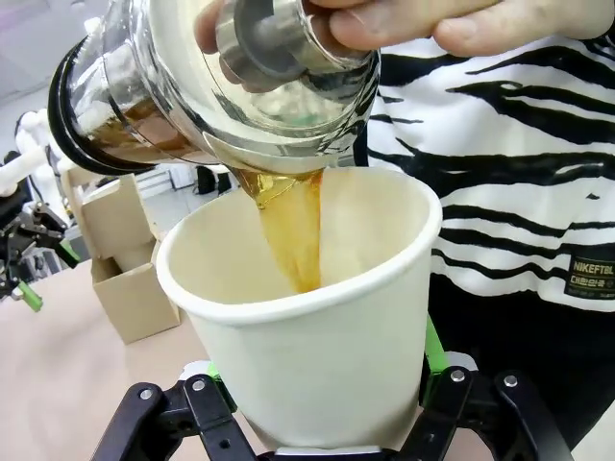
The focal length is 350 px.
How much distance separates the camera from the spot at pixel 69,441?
242 mm
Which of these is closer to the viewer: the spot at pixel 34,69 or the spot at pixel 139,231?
the spot at pixel 139,231
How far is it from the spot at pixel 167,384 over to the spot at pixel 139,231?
220 mm
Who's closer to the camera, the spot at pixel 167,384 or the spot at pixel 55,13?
the spot at pixel 167,384
